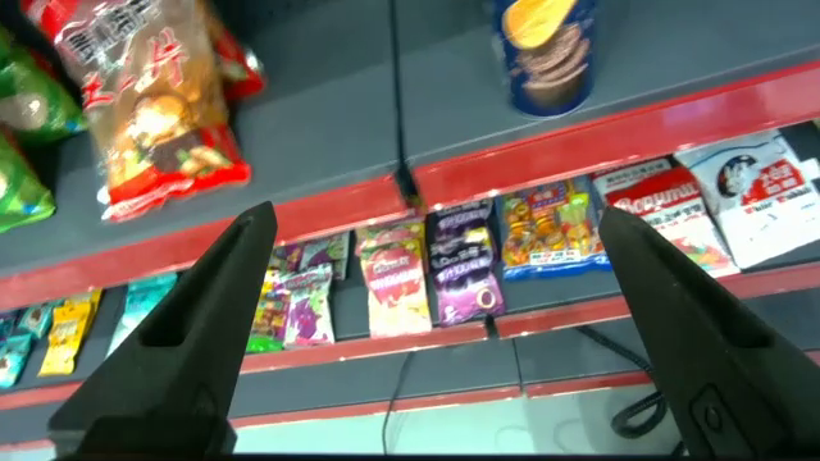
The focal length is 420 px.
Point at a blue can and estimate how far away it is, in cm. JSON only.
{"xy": [542, 26], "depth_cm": 24.8}
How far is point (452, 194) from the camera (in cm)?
34.6
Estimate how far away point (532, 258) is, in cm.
66.9
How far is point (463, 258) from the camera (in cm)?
73.0
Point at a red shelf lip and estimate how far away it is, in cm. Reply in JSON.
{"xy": [766, 101], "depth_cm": 27.9}
